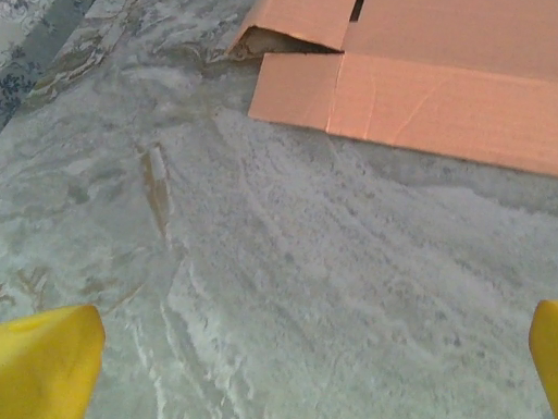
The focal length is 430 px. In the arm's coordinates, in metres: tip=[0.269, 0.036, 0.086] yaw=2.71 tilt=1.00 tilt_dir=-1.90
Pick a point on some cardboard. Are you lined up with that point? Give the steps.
Cardboard: at (480, 33)
Going straight down, the gripper lands at: (346, 366)
Offset right in the image ≈ 0.068 m
Offset up in the image ≈ 0.130 m
Image right, in the arm's axes = (cos(yaw), sin(yaw)) = (cos(2.71), sin(2.71)) = (-0.908, 0.418)
Image up, in the arm's axes = (-sin(yaw), cos(yaw)) = (-0.418, -0.908)
Move = offset right * image right + offset up * image up = 0.068 * (-0.908, 0.418) + 0.130 * (-0.418, -0.908) = (-0.116, -0.090) m
Target = tip + move = (0.269, 0.036) + (-0.116, -0.090) = (0.153, -0.054) m
Length of the move = sqrt((-0.116)^2 + (-0.090)^2) = 0.147 m
Lined up (within 0.02 m)? 0.147 >= 0.02, so no
